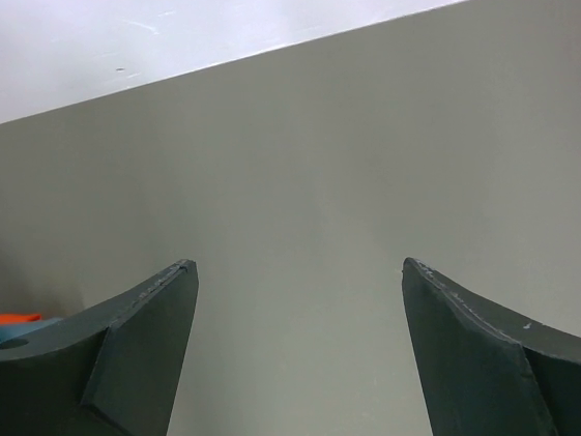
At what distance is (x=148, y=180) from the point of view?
16.50 inches

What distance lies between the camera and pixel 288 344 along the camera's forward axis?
404mm

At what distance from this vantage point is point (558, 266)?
42.7 cm

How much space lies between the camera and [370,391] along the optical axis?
15.79 inches

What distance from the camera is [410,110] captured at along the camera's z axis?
441 millimetres

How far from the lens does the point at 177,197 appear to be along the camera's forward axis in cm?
41.8

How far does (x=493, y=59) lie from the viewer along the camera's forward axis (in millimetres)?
454

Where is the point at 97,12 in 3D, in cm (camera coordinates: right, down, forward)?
(-15.1, -16.1, 31.5)

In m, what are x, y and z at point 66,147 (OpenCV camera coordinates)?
(-0.233, -0.073, 0.420)

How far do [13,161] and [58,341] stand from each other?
16.75 inches

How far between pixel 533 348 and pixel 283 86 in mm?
409

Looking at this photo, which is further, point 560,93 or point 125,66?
point 560,93

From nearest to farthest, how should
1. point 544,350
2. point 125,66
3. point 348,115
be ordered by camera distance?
point 544,350 < point 125,66 < point 348,115

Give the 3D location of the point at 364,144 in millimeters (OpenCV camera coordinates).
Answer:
(79, -79, 434)

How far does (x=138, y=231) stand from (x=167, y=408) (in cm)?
32.0

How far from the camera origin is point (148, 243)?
410mm

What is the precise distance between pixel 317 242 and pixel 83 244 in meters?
0.237

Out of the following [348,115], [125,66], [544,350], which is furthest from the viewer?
[348,115]

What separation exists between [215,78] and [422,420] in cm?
41.4

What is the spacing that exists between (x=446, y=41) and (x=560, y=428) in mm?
477

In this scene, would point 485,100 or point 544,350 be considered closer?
point 544,350

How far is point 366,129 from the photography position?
17.17 inches
